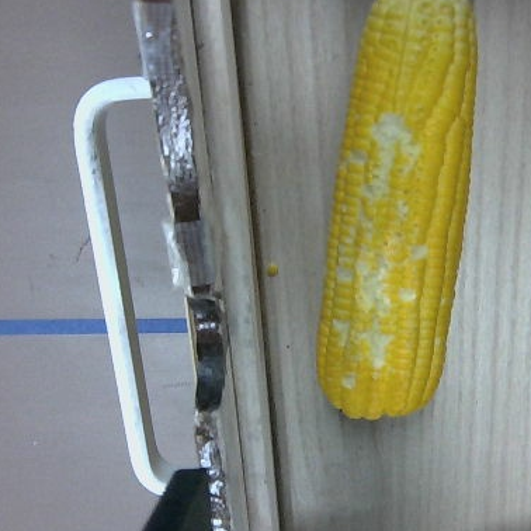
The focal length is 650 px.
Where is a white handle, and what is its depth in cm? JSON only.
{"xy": [151, 468], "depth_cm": 26.0}
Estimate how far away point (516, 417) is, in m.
0.307
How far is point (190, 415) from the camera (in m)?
0.422
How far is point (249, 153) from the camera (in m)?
0.259
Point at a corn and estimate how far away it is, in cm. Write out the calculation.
Position in the image: (401, 193)
Edge pixels: (340, 155), (469, 171)
Apparent size = √((469 − 340)² + (171 − 155)²) = 130 px
Real size ≈ 4.6 cm
Depth = focal length × real size / apparent size = 650 × 4.6 / 130 = 23.0 cm
